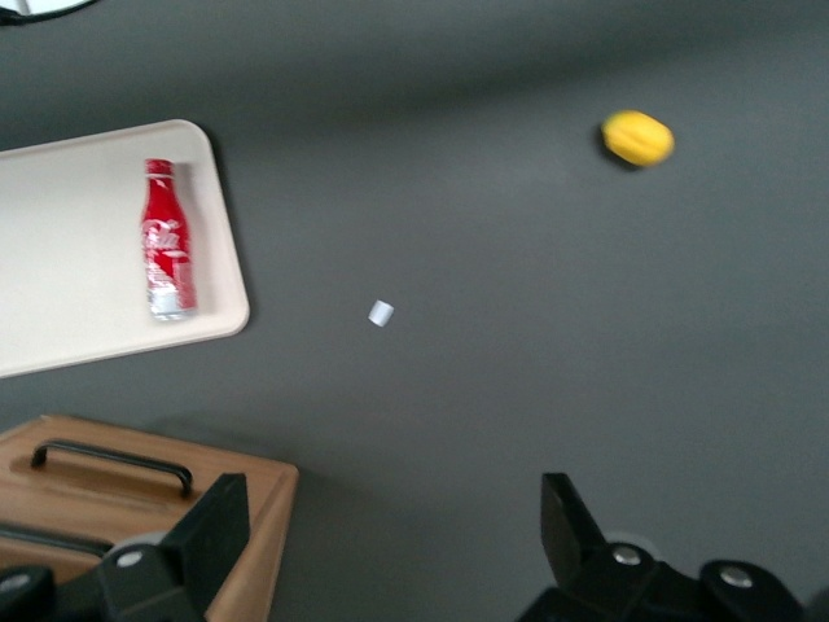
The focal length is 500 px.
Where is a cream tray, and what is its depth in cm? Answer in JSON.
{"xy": [65, 259], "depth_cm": 62.6}
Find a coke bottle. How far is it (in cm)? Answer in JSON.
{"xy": [167, 240], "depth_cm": 59.2}
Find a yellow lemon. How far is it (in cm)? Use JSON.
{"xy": [637, 139], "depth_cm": 59.5}
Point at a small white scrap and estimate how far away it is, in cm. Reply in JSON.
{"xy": [380, 314], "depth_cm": 64.9}
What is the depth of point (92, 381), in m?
0.65
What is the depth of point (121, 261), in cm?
62.9
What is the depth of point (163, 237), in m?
0.59
